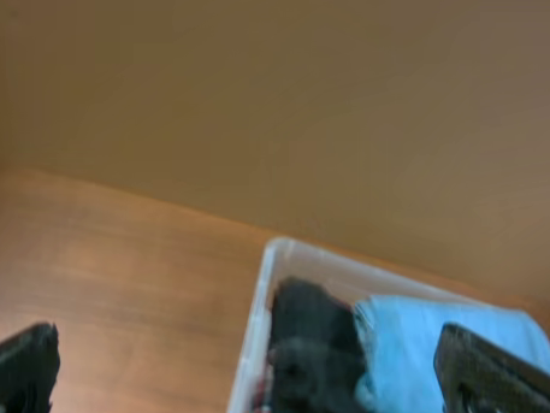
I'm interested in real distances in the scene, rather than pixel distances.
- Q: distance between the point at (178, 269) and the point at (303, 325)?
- The point at (303, 325) lies at a distance from the point at (178, 269) of about 0.242 m.
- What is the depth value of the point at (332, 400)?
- The z-distance from the camera to the point at (332, 400) is 0.390 m.
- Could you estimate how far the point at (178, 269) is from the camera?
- The camera is separated from the point at (178, 269) by 0.613 m.
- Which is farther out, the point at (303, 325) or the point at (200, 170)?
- Measured from the camera, the farther of the point at (303, 325) and the point at (200, 170) is the point at (200, 170).
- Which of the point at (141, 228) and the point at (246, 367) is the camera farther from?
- Seen from the camera, of the point at (141, 228) and the point at (246, 367) the further one is the point at (141, 228).
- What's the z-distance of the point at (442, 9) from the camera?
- The point at (442, 9) lies at roughly 0.469 m from the camera.
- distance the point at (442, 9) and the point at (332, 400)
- distance from the point at (442, 9) to the point at (332, 400) is roughly 0.454 m
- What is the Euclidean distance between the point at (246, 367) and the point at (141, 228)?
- Measured in 3D, the distance from the point at (246, 367) to the point at (141, 228) is 0.355 m.
